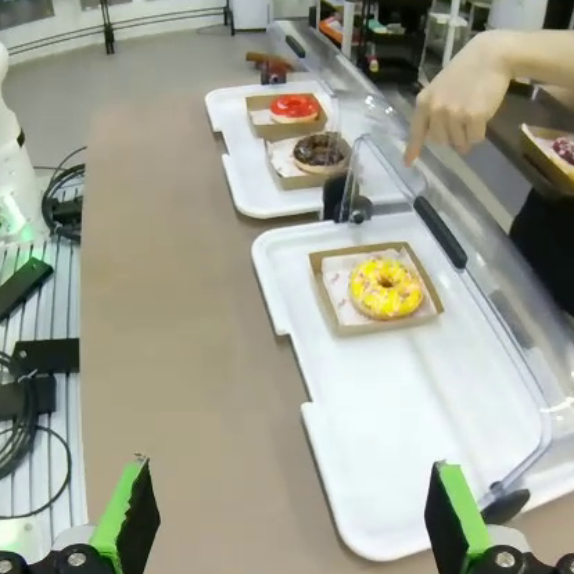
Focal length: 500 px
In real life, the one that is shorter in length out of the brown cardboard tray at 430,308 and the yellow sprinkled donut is the yellow sprinkled donut.
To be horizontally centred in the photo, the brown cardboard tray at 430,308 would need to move left.
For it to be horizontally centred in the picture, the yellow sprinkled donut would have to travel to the left.
